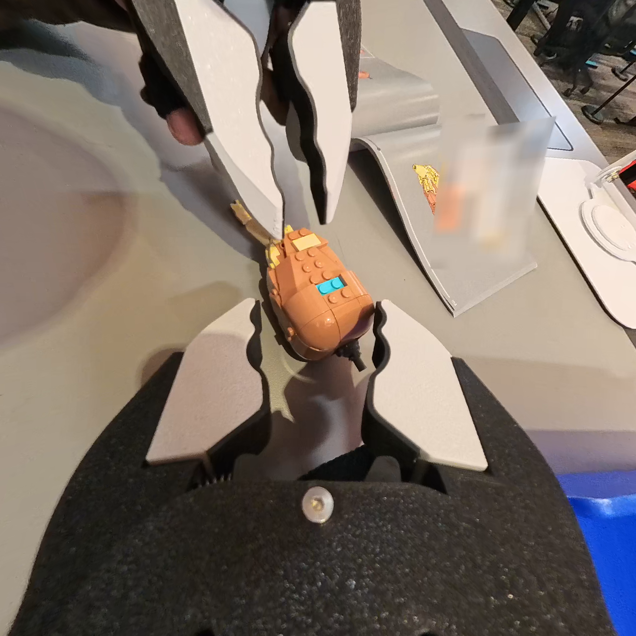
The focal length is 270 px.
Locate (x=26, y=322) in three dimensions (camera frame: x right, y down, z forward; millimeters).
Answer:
(-150, 2, 138)

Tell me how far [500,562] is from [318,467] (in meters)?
0.118

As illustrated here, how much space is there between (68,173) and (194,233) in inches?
3.38

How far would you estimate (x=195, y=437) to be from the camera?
65 mm

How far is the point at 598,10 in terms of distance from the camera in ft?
7.537

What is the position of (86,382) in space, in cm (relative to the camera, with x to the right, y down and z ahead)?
(-11.7, 3.3, 13.5)

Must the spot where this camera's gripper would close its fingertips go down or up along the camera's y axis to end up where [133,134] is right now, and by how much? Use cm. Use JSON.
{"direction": "up", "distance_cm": 12.6}

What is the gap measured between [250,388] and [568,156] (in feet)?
1.720

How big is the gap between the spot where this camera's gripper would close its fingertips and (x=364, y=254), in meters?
0.089

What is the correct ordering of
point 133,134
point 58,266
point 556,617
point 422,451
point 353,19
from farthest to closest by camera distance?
point 133,134 > point 58,266 > point 353,19 > point 422,451 > point 556,617

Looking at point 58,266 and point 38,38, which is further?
point 38,38

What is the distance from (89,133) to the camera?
186 mm

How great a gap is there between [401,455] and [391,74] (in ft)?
1.198

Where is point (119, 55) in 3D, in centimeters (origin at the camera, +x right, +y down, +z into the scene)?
(-16.2, -21.4, 21.8)

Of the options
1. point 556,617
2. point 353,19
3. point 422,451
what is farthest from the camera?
point 353,19

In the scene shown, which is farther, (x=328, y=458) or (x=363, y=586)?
(x=328, y=458)

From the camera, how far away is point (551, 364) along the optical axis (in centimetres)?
22.2

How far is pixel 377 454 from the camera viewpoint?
7.6 cm

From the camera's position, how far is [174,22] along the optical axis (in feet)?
0.314

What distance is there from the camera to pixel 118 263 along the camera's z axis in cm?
16.0

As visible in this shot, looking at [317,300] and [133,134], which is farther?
[133,134]

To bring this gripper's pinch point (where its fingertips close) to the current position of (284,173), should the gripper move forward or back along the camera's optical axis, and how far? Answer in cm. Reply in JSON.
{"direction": "forward", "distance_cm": 7.6}

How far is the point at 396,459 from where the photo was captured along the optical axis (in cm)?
6.8

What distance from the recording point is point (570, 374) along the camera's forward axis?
0.224 meters

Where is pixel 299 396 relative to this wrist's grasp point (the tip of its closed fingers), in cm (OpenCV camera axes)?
(-1.1, 5.6, 1.6)

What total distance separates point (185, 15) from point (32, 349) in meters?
0.162

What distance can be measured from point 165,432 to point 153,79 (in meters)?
0.146
